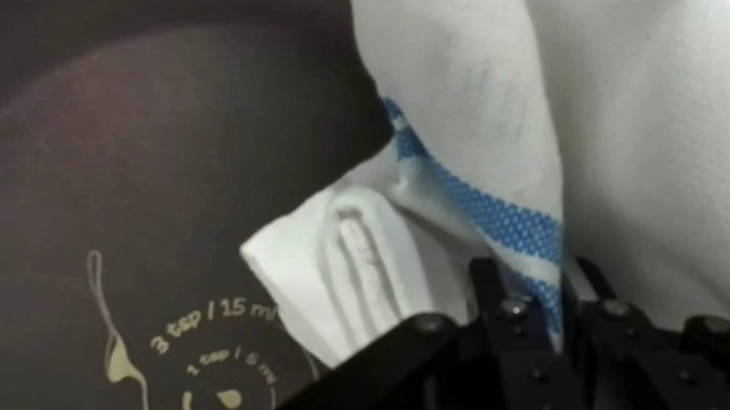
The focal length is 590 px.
The image puts the surface at (400, 379) at a depth of 104 mm.
The surface at (463, 257) and the surface at (174, 287) sit about 93 mm from each other.
The real-world distance between the surface at (7, 263) and the surface at (400, 379) is approximately 151 mm.
By my estimate, the surface at (77, 400) is 197 mm from the camera.
The surface at (174, 287) sits 194 mm from the camera.
From the viewpoint of this photo, the surface at (587, 209) is 148 mm away.
